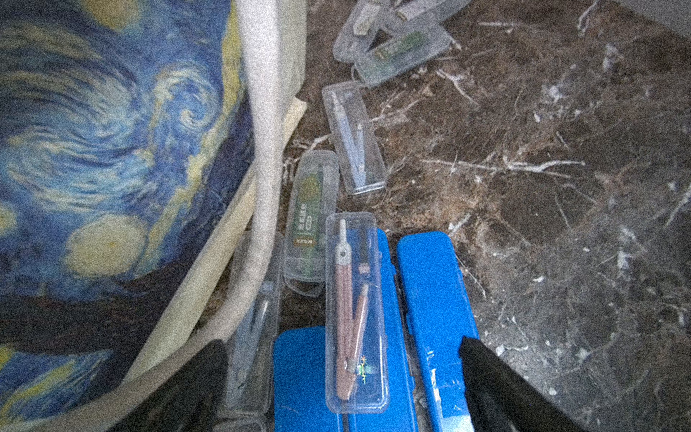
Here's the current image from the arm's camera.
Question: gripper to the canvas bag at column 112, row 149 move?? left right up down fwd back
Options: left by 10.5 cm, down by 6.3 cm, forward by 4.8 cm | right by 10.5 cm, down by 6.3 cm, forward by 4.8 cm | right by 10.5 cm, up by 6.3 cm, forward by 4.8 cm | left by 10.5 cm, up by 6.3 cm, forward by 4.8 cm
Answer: left by 10.5 cm, up by 6.3 cm, forward by 4.8 cm

